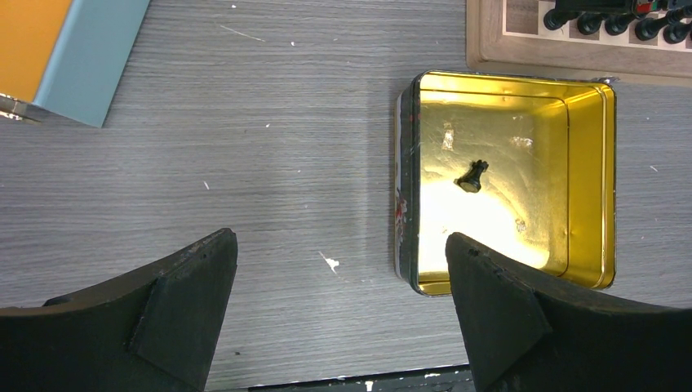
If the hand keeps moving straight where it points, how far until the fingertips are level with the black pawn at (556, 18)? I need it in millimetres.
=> roughly 227 millimetres
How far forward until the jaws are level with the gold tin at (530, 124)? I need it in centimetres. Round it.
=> roughly 18 centimetres
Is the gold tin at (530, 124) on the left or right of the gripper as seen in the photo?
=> right
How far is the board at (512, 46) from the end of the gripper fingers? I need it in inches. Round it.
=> roughly 10 inches
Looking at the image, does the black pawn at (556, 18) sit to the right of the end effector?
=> yes
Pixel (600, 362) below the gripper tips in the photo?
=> yes
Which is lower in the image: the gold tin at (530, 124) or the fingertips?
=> the fingertips
